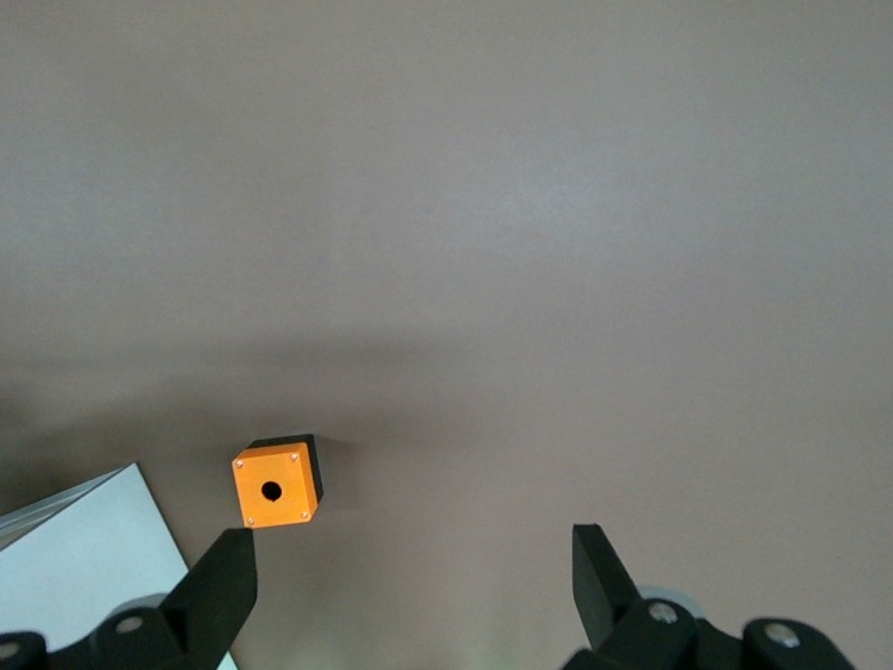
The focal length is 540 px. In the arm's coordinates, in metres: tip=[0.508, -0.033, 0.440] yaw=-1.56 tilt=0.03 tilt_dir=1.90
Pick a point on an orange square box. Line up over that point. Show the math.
Orange square box: at (276, 471)
Spot straight below the gripper: (447, 341)
Error right in the image: about -0.177 m
Error up in the image: about -0.126 m
Image right, in the arm's axes = (cos(yaw), sin(yaw)) = (cos(-1.56), sin(-1.56)) = (0.011, -1.000)
Image up, in the arm's axes = (-sin(yaw), cos(yaw)) = (1.000, 0.011)
Move = error right * image right + error up * image up = -0.177 * (0.011, -1.000) + (-0.126) * (1.000, 0.011) = (-0.128, 0.176) m
New position = tip + move = (0.508, -0.033) + (-0.128, 0.176) = (0.380, 0.143) m
Length of the move = sqrt((-0.128)^2 + 0.176^2) = 0.218 m
Lined up before moving (within 0.02 m)? 0.218 >= 0.02, so no
